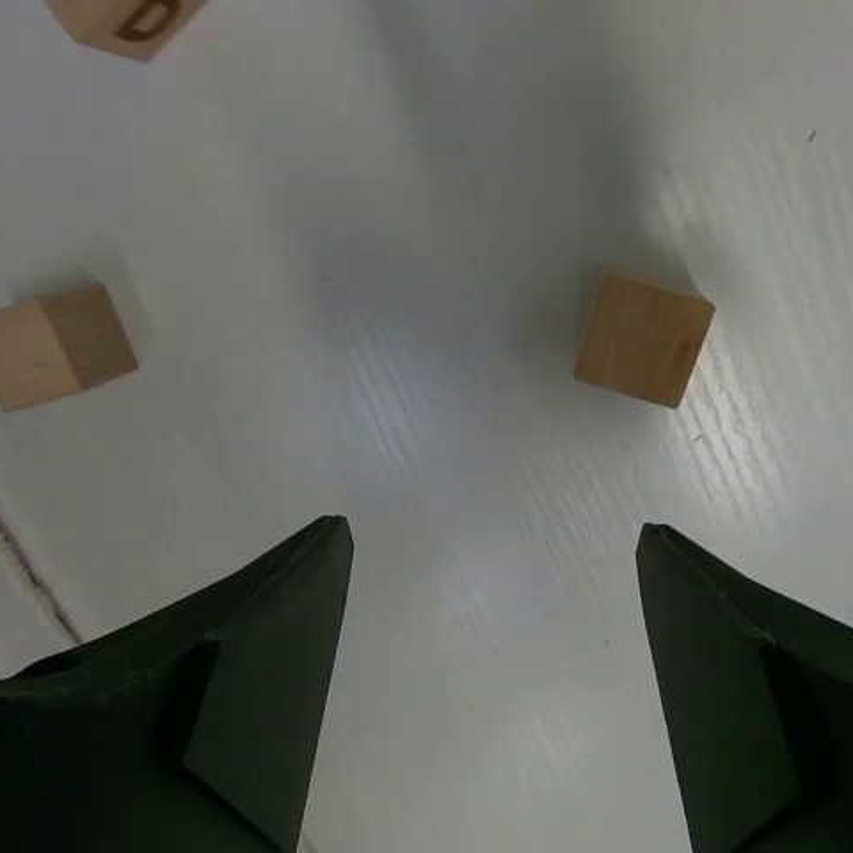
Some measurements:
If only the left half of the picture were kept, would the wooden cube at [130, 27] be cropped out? no
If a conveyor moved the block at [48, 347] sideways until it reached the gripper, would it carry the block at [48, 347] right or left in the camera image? right
